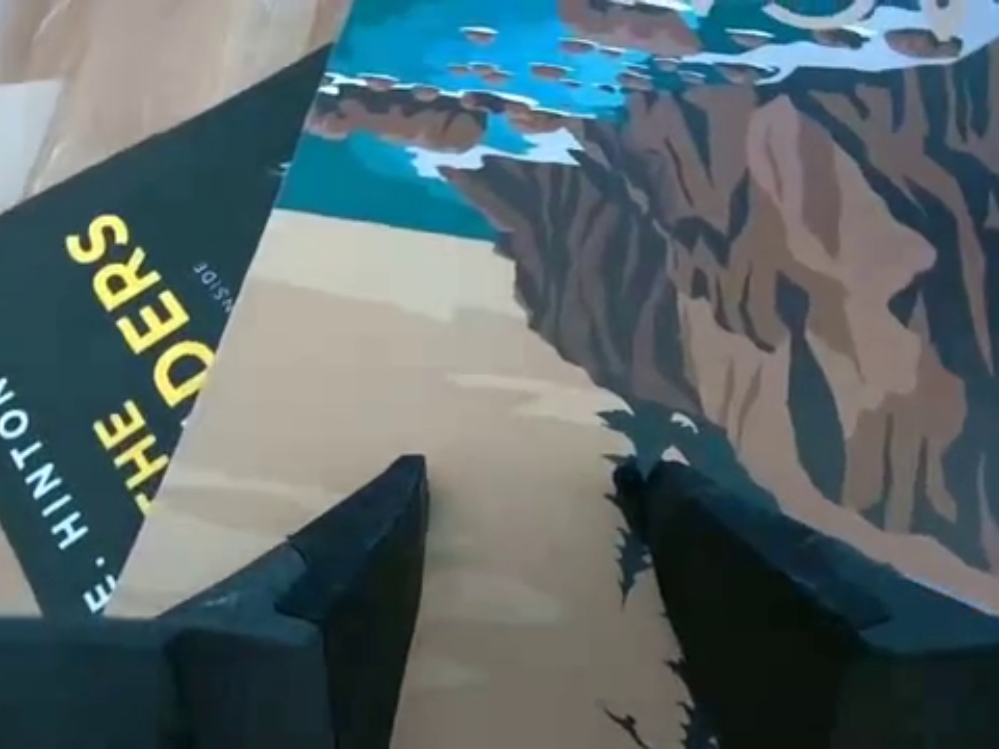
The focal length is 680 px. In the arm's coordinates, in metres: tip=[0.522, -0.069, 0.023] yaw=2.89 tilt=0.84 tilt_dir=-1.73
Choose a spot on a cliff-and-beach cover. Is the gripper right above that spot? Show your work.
Cliff-and-beach cover: pixel (729, 313)
Where the gripper would land: (525, 515)
Offset right in the image: about 0.041 m
Offset up in the image: about 0.040 m
Image right, in the arm's axes = (cos(yaw), sin(yaw)) = (cos(2.89), sin(2.89)) = (-0.969, 0.249)
Image up, in the arm's axes = (-sin(yaw), cos(yaw)) = (-0.249, -0.969)
Move = offset right * image right + offset up * image up = 0.041 * (-0.969, 0.249) + 0.040 * (-0.249, -0.969) = (-0.050, -0.029) m
Goal = tip + move = (0.522, -0.069) + (-0.050, -0.029) = (0.472, -0.098) m
Distance to move = sqrt((-0.050)^2 + (-0.029)^2) = 0.058 m
Lined up (within 0.02 m)? 0.058 >= 0.02, so no
